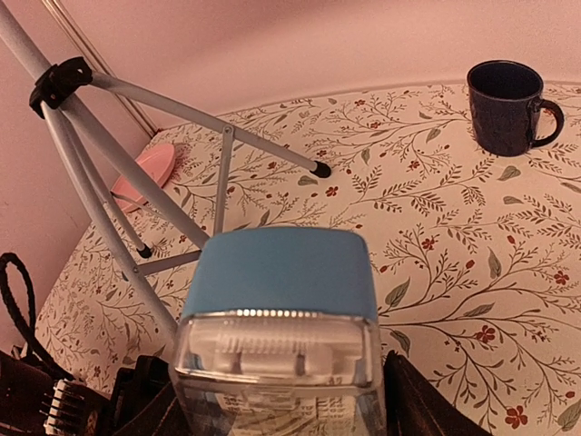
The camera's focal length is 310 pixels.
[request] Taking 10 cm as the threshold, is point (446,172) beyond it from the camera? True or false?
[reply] true
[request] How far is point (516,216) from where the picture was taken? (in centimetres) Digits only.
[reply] 25
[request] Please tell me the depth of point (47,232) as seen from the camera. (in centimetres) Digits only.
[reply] 62
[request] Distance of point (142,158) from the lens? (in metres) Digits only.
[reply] 0.69
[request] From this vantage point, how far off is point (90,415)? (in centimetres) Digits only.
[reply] 12
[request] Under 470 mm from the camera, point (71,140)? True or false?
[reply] true
